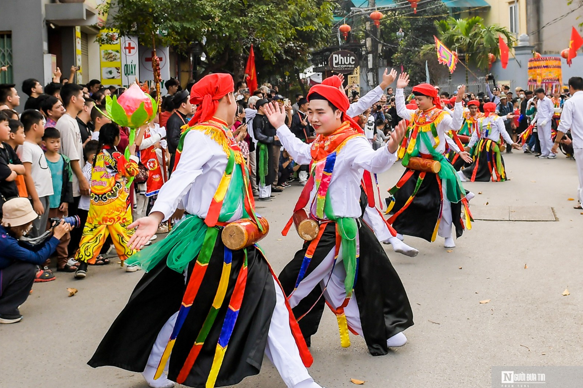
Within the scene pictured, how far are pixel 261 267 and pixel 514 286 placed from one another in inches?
131

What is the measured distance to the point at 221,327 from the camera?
3836 mm

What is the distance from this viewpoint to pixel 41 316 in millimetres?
5840

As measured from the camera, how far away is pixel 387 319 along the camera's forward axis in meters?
4.74

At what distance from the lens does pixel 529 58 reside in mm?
36910

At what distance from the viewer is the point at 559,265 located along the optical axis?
727 cm

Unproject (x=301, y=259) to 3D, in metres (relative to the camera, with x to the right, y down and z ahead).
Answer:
(0.07, 0.43, 4.72)

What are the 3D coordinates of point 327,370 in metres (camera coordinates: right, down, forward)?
(0.23, 1.11, 4.49)

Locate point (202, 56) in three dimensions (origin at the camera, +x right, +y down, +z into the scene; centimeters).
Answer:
(-325, -501, 2596)

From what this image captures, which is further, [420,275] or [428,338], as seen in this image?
[420,275]

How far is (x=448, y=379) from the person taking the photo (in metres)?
4.30

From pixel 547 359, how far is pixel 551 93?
26965 mm

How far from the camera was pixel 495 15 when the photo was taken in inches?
1657

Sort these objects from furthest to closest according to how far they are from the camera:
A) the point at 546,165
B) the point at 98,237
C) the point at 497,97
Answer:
the point at 497,97, the point at 546,165, the point at 98,237

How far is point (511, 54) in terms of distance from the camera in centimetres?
3629

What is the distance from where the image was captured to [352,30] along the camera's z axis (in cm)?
4219

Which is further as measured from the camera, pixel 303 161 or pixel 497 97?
pixel 497 97

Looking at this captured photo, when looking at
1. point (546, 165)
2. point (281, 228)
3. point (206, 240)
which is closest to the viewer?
point (206, 240)

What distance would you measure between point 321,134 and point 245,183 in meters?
1.02

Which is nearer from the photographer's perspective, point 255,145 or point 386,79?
point 386,79

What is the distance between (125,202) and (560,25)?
36.0m

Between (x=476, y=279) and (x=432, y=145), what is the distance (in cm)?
176

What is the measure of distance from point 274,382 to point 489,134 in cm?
1232
